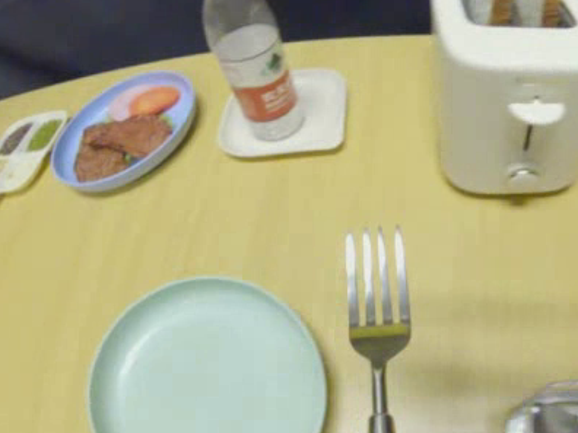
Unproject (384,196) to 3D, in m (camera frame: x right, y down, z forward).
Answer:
(0.086, -0.022, 0.423)

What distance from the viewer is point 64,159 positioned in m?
0.550

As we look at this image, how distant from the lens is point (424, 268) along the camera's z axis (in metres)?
0.366

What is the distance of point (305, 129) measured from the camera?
19.81 inches

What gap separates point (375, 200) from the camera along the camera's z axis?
423 millimetres

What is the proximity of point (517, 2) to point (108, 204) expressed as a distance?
46.9 centimetres

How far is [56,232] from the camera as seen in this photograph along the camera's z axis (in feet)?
1.651

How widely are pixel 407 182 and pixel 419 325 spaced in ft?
0.524

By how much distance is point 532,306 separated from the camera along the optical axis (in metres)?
0.320

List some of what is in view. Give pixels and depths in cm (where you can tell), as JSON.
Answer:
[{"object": "fork", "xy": [378, 303]}, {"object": "bench", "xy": [32, 303], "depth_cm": 44.8}]

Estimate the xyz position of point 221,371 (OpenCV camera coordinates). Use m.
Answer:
(-0.058, 0.135, 0.348)

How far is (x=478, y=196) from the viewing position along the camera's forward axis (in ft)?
1.305

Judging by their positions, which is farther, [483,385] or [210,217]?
[210,217]

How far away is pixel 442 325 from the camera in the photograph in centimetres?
33.1

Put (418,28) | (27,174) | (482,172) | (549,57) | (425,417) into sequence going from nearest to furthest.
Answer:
(549,57)
(425,417)
(482,172)
(27,174)
(418,28)

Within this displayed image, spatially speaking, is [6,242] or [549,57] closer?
[549,57]

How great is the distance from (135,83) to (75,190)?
18.8 cm

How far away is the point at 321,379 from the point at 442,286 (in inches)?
5.08
